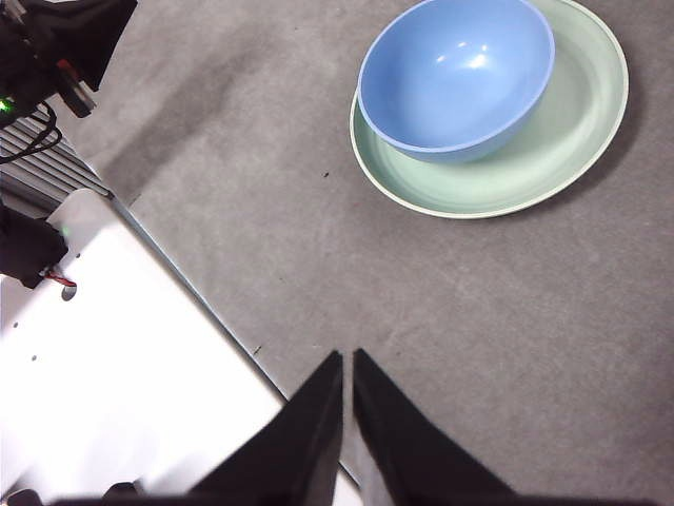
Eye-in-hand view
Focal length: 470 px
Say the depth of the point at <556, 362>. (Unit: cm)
approx. 29.8 centimetres
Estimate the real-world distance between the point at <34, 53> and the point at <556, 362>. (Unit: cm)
approx. 42.6 centimetres
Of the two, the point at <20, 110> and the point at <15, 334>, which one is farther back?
the point at <15, 334>
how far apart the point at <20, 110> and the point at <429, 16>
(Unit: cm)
approx. 32.3 centimetres
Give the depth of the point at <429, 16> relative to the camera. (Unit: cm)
approx. 37.0 centimetres
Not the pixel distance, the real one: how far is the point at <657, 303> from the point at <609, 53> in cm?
approx. 17.6 centimetres
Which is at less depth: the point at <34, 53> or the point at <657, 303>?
the point at <657, 303>
